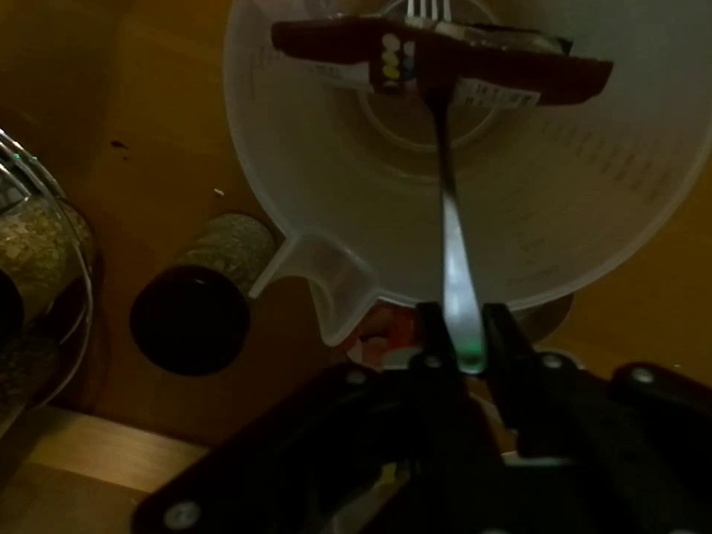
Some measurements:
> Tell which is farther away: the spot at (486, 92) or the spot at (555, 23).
the spot at (555, 23)
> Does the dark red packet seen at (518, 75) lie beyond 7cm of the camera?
yep
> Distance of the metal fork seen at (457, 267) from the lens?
17.5cm
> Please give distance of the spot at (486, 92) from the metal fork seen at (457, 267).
5.9cm
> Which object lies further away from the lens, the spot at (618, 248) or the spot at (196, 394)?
the spot at (196, 394)
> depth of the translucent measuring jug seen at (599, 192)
18.8cm
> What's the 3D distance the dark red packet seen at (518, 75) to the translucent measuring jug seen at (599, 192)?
5.2cm
